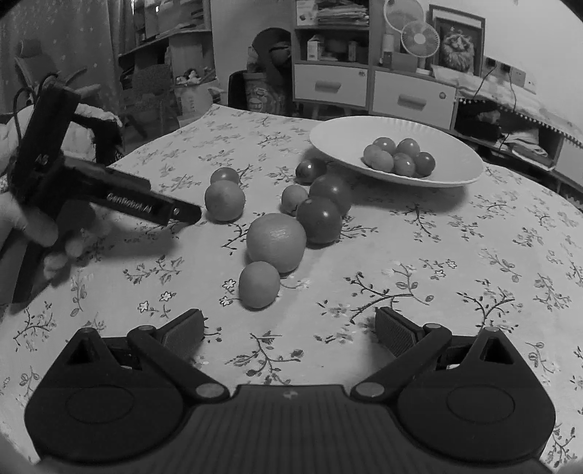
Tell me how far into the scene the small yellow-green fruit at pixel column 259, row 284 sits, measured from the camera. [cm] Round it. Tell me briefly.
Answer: Approximately 16 centimeters.
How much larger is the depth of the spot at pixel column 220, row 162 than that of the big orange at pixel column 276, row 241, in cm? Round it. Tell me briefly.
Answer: Estimated 16 centimeters.
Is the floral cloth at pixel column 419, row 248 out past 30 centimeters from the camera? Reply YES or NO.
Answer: NO.
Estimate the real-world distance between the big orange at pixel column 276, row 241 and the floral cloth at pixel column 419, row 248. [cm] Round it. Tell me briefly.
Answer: Roughly 12 centimeters.
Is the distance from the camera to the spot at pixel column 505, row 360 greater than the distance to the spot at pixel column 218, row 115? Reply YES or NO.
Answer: NO.
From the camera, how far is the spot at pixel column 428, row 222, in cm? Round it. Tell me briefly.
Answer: 22 centimeters, roughly.
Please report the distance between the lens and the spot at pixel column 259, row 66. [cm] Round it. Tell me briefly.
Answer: The camera is 125 centimeters from the spot at pixel column 259, row 66.
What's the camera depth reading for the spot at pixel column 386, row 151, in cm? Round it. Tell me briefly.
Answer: Estimated at 27 centimeters.
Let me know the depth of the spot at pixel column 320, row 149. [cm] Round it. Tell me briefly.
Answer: The spot at pixel column 320, row 149 sits about 25 centimeters away.
